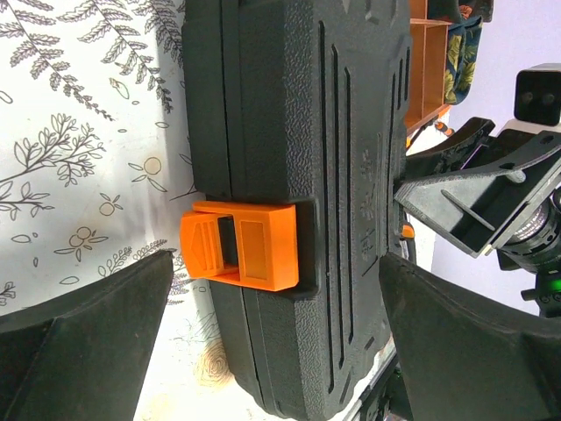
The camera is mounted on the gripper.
Q1. Would the orange latch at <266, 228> turn out too wide for fingers spreading to 1 inch?
A. Yes
B. No
A1. A.

Q2. The tool case at <296, 83> won't move. To reach it, does the orange latch go up or down in the image?
A. down
B. up
A2. B.

